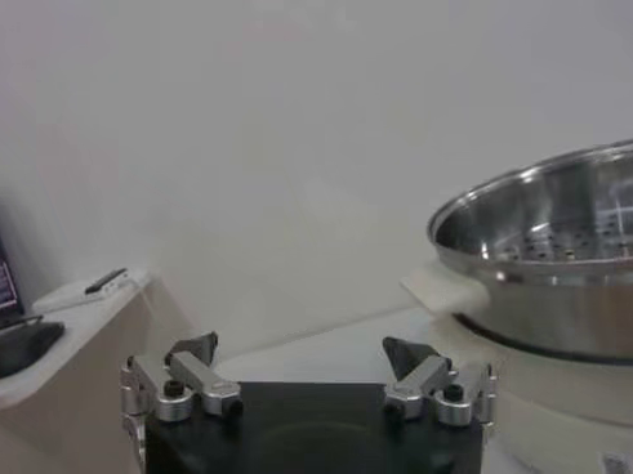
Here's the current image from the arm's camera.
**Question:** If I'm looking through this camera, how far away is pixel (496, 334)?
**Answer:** Approx. 339 millimetres.

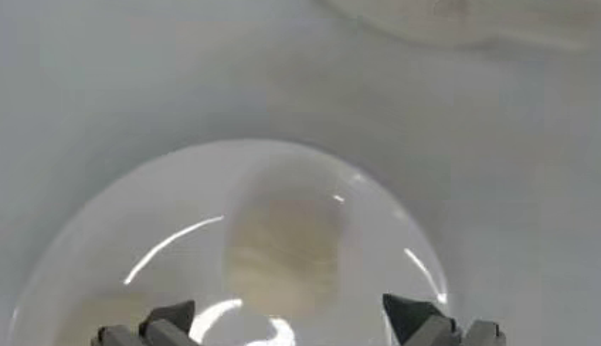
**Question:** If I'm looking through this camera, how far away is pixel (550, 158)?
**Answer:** Approx. 414 millimetres.

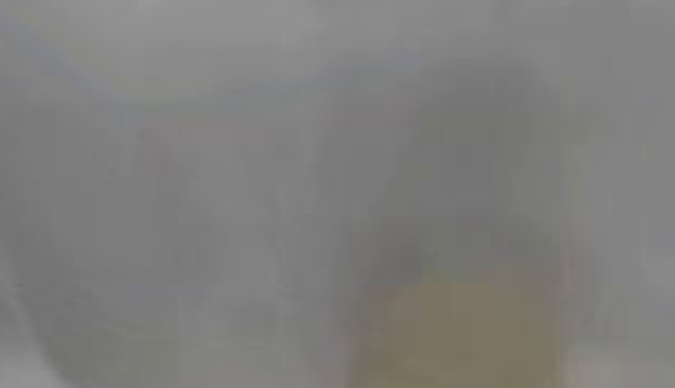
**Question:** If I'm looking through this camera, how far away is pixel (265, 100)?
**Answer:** Approx. 257 millimetres.

